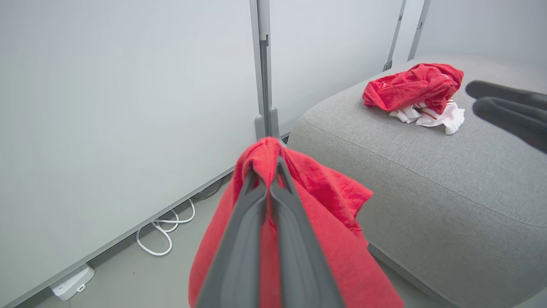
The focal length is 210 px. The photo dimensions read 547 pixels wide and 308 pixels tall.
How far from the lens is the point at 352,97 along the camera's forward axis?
0.575m

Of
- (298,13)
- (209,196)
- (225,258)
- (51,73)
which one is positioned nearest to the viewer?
(225,258)

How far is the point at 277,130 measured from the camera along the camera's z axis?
0.875 metres

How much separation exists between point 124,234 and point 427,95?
82.2cm

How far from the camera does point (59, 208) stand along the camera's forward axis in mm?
442

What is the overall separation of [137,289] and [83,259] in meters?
0.165

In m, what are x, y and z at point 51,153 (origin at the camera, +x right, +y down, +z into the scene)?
(-0.443, 0.013, 0.398)

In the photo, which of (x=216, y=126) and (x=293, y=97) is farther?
(x=293, y=97)

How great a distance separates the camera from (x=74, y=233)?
48.5 cm

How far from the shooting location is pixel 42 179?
402 millimetres

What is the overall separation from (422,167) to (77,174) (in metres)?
0.704

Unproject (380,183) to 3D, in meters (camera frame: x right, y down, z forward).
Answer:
(0.213, 0.071, 0.404)

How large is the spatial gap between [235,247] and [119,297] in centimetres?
69.2

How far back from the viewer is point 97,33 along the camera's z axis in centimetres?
37.5

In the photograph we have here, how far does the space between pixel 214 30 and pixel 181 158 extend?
1.198 ft

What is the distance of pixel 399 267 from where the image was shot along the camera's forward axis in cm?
45.2

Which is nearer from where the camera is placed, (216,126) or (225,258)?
(225,258)

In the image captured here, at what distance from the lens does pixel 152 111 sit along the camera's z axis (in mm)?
506

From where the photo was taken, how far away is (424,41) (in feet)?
3.851

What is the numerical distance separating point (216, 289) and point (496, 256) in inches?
17.46

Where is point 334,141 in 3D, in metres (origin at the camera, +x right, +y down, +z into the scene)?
(0.143, -0.014, 0.476)

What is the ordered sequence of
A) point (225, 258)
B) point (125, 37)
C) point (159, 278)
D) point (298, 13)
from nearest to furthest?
1. point (225, 258)
2. point (125, 37)
3. point (159, 278)
4. point (298, 13)

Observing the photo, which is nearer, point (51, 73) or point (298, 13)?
point (51, 73)
